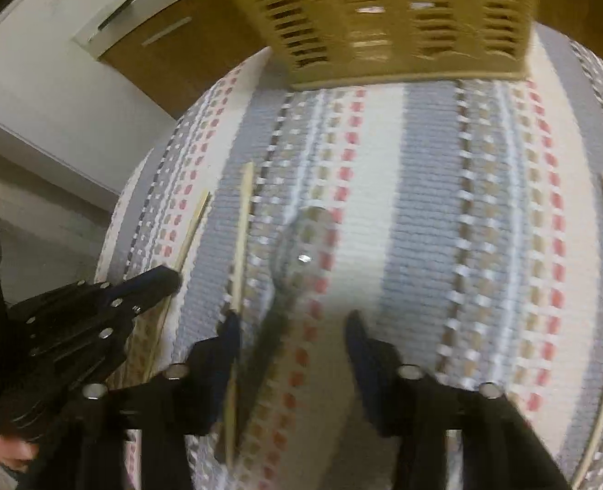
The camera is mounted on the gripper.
The spot at (173, 206) is at a depth of 21.2 cm.
The spoon at (303, 250) is at a depth of 15.5 cm.
The spot at (464, 108) is at a depth of 13.8 cm.
The spot at (496, 158) is at a depth of 12.4 cm.
The spot at (105, 348) is at a depth of 10.6 cm.
The spot at (254, 64) is at a depth of 22.9 cm.
As for the spot at (198, 360) and the spot at (238, 103), the farther away is the spot at (238, 103).
